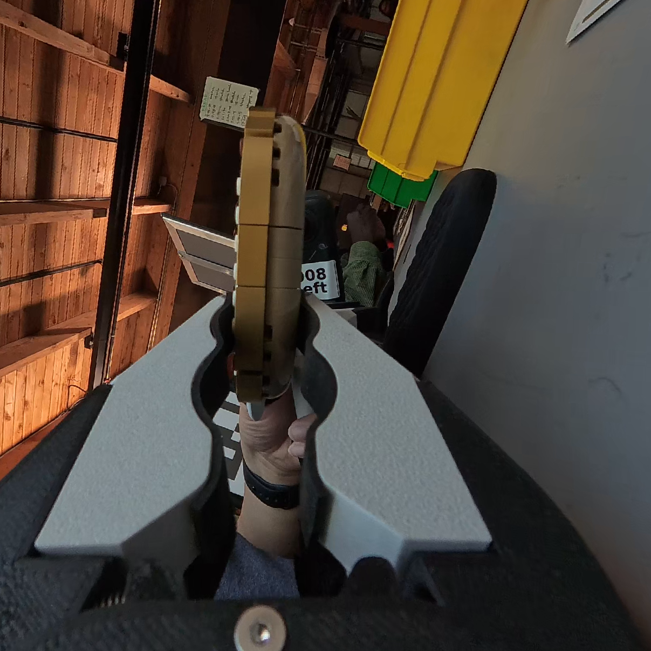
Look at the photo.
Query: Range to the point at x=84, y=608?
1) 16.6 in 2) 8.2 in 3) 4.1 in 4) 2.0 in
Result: 4
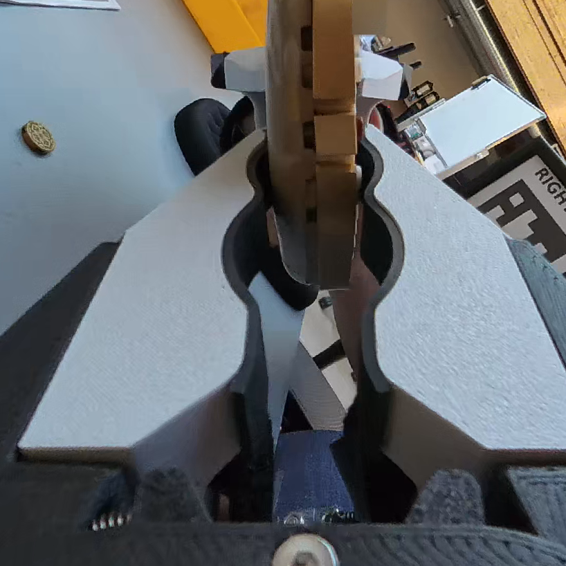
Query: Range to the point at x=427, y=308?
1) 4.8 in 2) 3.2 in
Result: 2
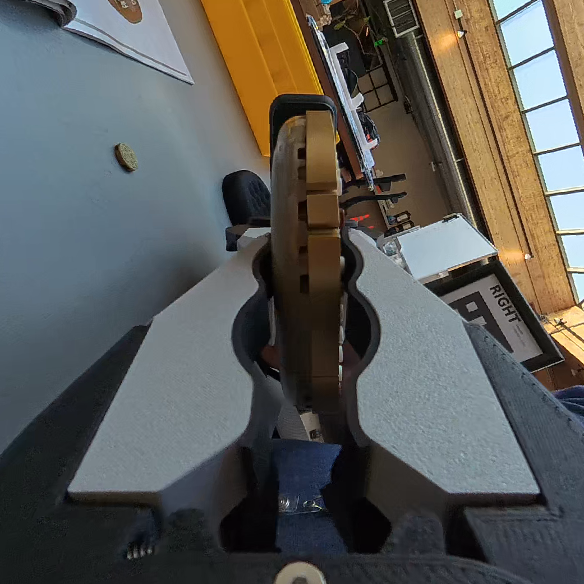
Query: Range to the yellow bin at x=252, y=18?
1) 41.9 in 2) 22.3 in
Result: 2
